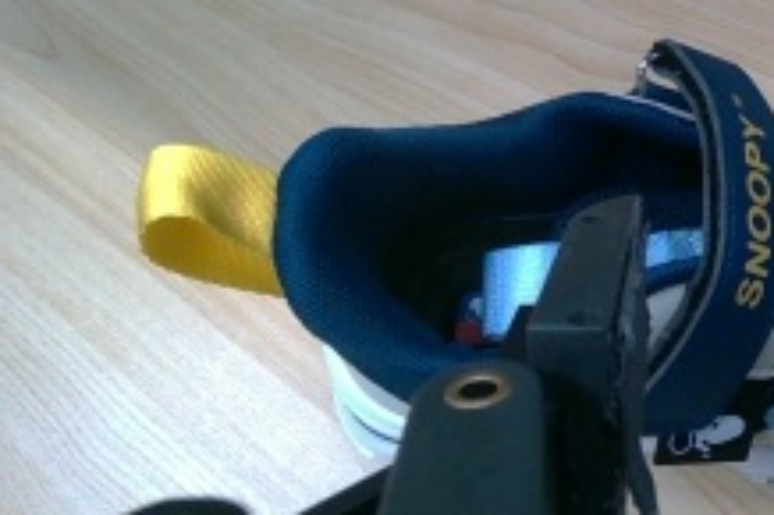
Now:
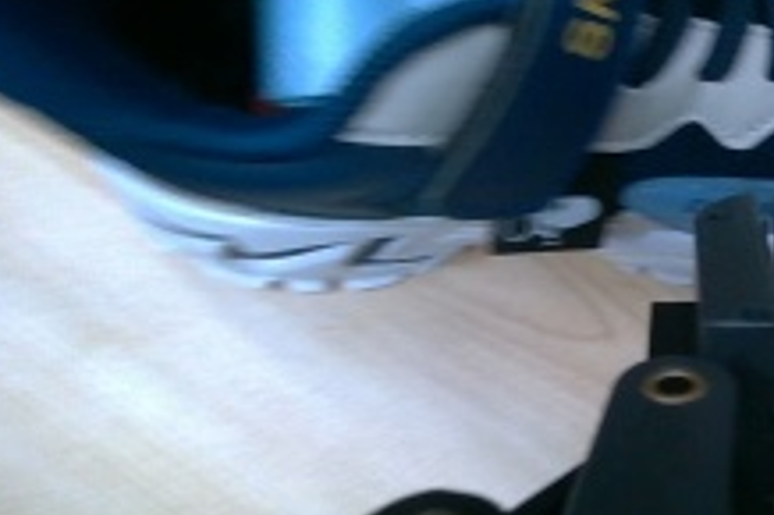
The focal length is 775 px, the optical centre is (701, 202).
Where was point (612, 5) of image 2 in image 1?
[764, 265]
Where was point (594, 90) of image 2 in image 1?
[754, 331]
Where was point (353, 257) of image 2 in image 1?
hidden
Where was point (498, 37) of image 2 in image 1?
[682, 294]
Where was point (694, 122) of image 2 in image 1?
out of view
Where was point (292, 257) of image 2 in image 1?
hidden
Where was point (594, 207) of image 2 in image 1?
[740, 426]
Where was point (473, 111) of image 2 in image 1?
[660, 349]
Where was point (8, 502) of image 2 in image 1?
out of view
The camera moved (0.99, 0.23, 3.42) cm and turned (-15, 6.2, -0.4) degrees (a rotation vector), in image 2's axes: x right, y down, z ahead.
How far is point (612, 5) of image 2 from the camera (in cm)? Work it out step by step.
Match in image 1: (764, 265)
Lens distortion: small
Corrected for the turn = (764, 265) rotated by (15, -6.2, 0.4) degrees = (680, 60)
Shift in x = 680 - 612 = 68 px
Pixels from centre = 680 - 701 = -21 px
Depth = (focal length · move right - pixels from centre · move ahead) / shift = (775 · 0.99 - (-21) · 3.42) / 68 = (767.25 - (-71.82)) / 68 = 839.07 / 68 = 12.3 cm
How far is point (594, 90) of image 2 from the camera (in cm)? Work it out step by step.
Match in image 1: (754, 331)
Lens distortion: small
Corrected for the turn = (754, 331) rotated by (15, -6.2, 0.4) degrees = (669, 127)
Shift in x = 669 - 594 = 75 px
Pixels from centre = 669 - 701 = -32 px
Depth = (focal length · move right - pixels from centre · move ahead) / shift = (775 · 0.99 - (-32) · 3.42) / 75 = (767.25 - (-109.44)) / 75 = 876.69 / 75 = 11.7 cm
